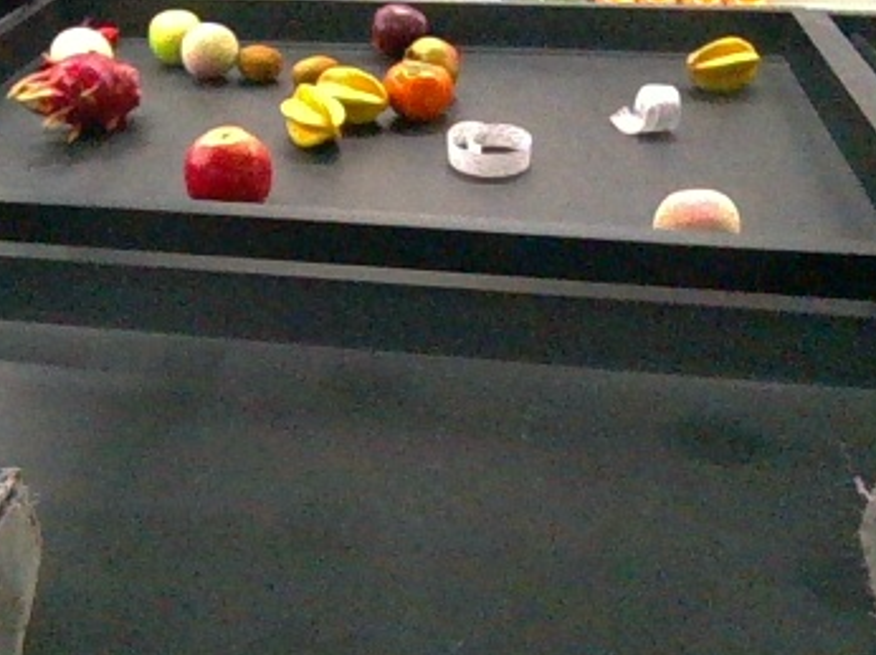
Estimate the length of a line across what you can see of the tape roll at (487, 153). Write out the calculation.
True size ≈ 9.1 cm
Edge pixels: (449, 150), (530, 150)
Size in the image = 530 − 449 = 81 px
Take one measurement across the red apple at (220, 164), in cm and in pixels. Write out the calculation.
True size ≈ 8.9 cm
Edge pixels: (186, 164), (272, 164)
Size in the image = 272 − 186 = 86 px
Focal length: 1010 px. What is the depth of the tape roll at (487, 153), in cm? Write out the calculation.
Depth = focal length × true size ÷ size in the image = 1010 × 9.1 ÷ 81 = 113.5 cm
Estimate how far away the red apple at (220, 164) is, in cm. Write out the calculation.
Depth = focal length × true size ÷ size in the image = 1010 × 8.9 ÷ 86 = 104.5 cm
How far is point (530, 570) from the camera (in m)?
0.64
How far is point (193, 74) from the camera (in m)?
1.39
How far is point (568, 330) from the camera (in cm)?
80.6
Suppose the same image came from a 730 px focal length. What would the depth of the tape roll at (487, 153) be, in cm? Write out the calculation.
Depth = focal length × true size ÷ size in the image = 730 × 9.1 ÷ 81 = 82.0 cm
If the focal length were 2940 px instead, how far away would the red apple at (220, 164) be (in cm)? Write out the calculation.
Depth = focal length × true size ÷ size in the image = 2940 × 8.9 ÷ 86 = 304.3 cm
